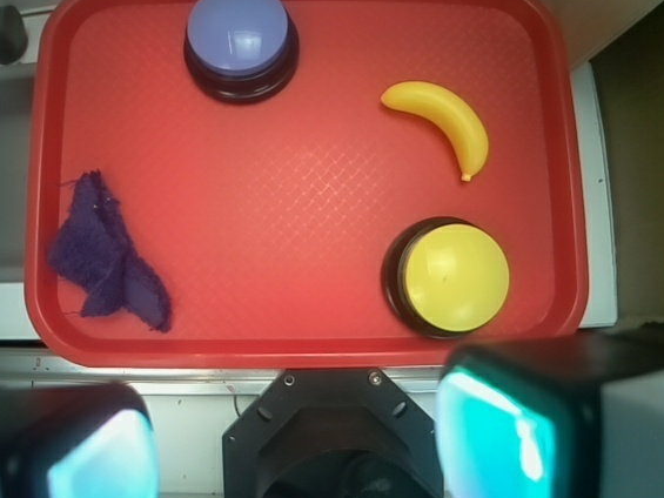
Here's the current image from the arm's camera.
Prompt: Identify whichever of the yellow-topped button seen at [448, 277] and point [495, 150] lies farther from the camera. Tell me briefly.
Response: My answer is point [495, 150].

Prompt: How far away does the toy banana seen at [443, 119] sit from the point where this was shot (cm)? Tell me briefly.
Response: The toy banana seen at [443, 119] sits about 28.5 cm away.

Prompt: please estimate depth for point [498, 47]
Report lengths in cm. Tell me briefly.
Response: Maybe 31.6 cm.

